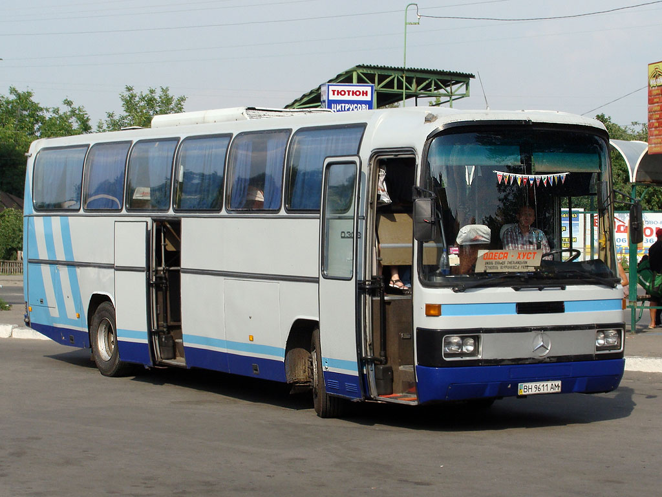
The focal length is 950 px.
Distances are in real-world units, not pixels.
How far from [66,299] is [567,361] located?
834cm

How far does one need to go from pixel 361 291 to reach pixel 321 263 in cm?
73

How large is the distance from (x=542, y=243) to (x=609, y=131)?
38.1m

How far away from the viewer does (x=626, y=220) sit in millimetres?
32219

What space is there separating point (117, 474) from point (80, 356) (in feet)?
29.8

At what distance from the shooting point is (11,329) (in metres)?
18.2

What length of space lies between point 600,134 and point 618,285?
4.90 ft

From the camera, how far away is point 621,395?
11.4 meters

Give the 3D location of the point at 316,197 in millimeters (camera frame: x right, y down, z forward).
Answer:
(-153, -534, 10008)

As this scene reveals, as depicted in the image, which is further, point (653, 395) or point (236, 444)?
point (653, 395)

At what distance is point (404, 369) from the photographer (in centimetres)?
919

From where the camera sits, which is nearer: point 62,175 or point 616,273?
point 616,273

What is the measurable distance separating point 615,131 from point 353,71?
2101cm

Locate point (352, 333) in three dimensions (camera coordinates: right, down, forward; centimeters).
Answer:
(21, 83, 933)

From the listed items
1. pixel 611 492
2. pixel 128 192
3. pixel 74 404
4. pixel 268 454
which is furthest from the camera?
pixel 128 192

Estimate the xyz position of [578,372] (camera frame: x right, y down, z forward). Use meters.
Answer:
(2.32, 1.16, 8.91)

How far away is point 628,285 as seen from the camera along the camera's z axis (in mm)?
17875

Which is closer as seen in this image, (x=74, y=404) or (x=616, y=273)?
(x=616, y=273)

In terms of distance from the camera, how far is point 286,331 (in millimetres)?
10375

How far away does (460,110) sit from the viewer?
895 cm

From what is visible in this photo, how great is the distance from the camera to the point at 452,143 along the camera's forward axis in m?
8.75

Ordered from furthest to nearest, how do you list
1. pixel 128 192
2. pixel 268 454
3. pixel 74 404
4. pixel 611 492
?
pixel 128 192, pixel 74 404, pixel 268 454, pixel 611 492

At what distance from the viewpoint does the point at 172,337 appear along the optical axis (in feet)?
41.3
